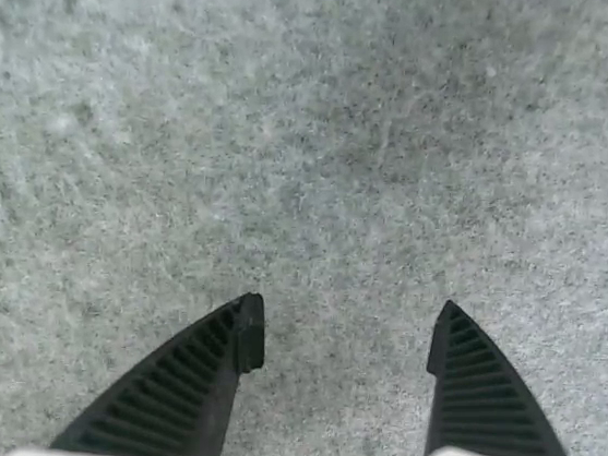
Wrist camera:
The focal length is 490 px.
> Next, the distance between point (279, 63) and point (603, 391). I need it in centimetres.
20 centimeters
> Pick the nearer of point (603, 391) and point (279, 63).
point (279, 63)
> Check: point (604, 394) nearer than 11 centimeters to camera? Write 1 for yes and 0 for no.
0
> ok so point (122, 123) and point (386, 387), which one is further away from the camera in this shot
point (386, 387)
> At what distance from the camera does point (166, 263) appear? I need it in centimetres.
19 centimeters
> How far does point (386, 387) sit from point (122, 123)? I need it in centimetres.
15 centimeters
